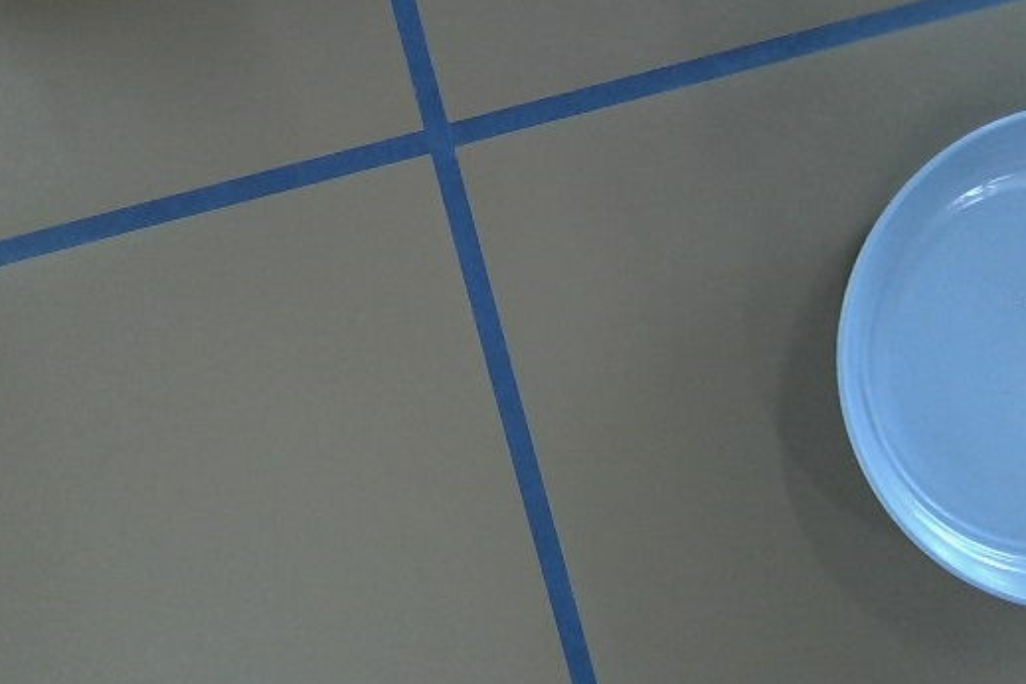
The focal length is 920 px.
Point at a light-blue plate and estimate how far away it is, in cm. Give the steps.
Position in the image: (981, 321)
Edge pixels: (981, 129), (981, 588)
Apparent size = 588 - 129 = 459 px
Actual size ~ 17.7 cm
Distance = focal length * actual size / apparent size = 920 * 17.7 / 459 = 35.5 cm
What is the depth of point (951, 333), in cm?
37.7
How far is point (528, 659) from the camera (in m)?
0.38
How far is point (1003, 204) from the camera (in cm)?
37.4
